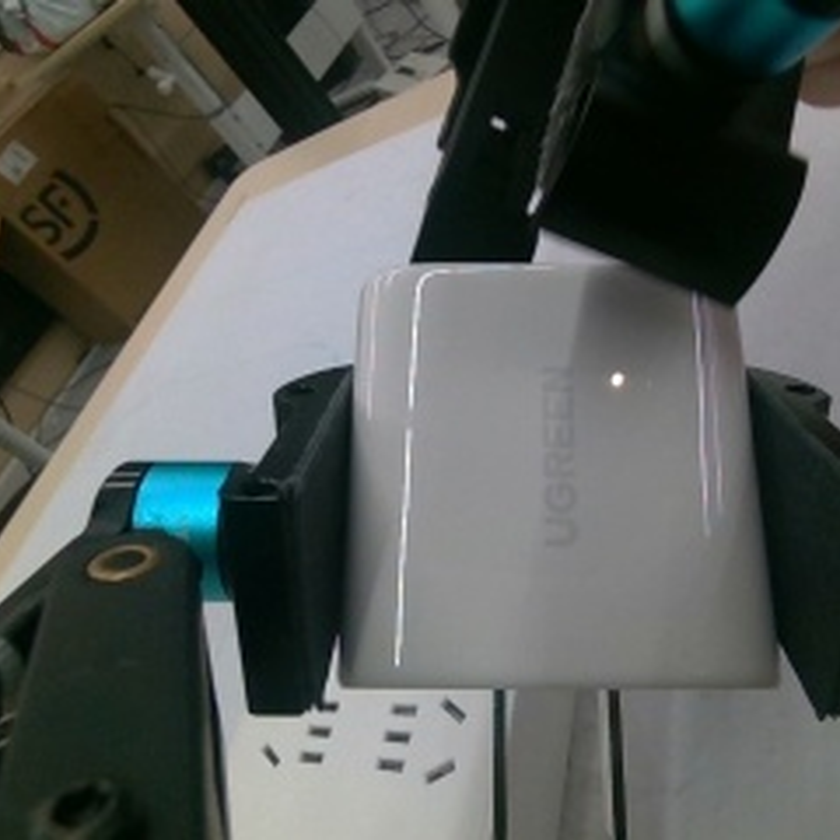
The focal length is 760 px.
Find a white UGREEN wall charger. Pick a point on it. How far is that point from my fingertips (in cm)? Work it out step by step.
Where the fingertips would meet: at (541, 470), depth ≈ 11.4 cm
White UGREEN wall charger: at (554, 544), depth ≈ 8.7 cm
Ahead = object depth - fingertip depth = 8.7 - 11.4 = -2.7 cm
Right of the fingertips ≈ -0.1 cm
Down from the fingertips ≈ 0.7 cm
Straight-line distance = √(ahead² + right² + down²) = √((-2.7)² + (-0.1)² + 0.7²) = 2.8 cm
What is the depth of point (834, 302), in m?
0.233
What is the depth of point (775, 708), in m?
0.171
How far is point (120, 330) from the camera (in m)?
2.420
